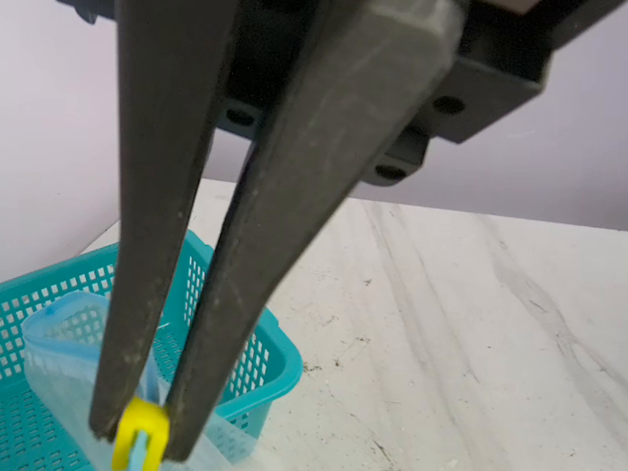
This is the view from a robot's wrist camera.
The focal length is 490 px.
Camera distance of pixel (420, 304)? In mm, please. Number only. 606
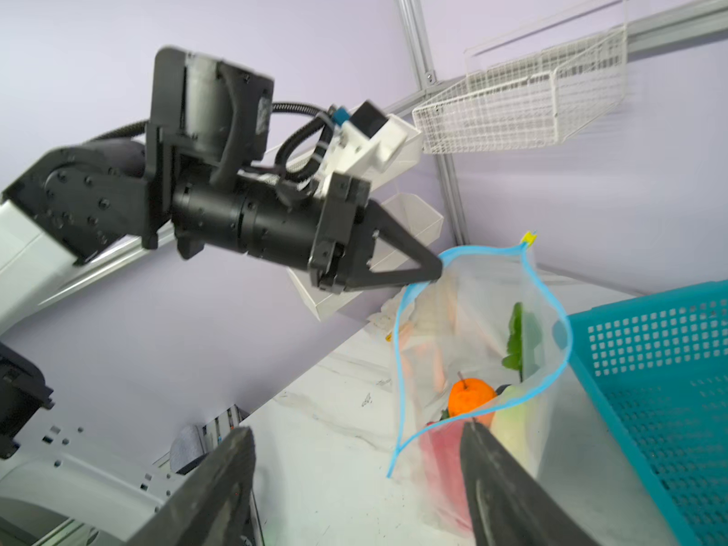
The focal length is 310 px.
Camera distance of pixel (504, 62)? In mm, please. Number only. 551
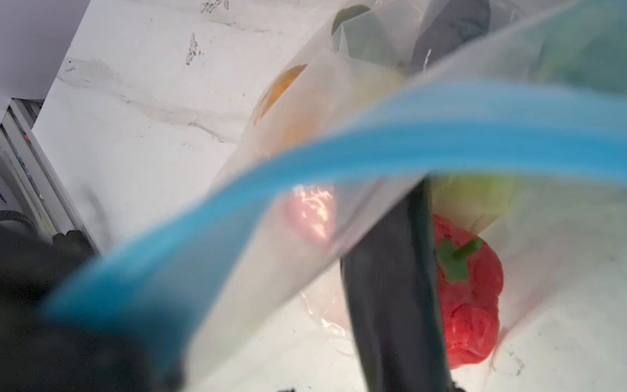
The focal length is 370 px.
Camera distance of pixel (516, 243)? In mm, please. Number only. 226
